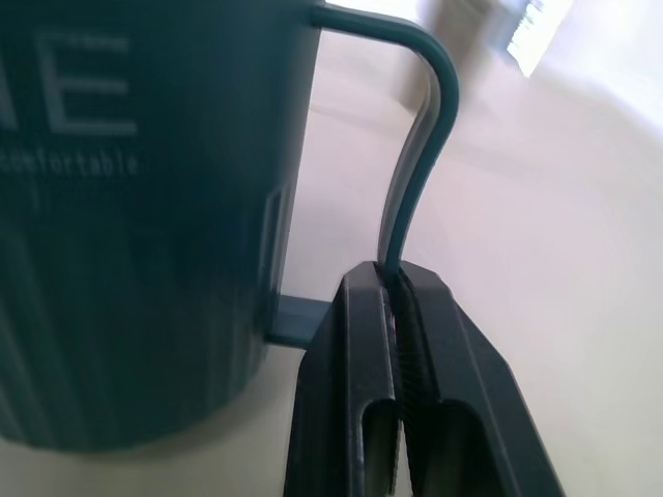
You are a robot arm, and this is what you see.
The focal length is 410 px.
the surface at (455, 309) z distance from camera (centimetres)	7.0
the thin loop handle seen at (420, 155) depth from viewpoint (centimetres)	7.5
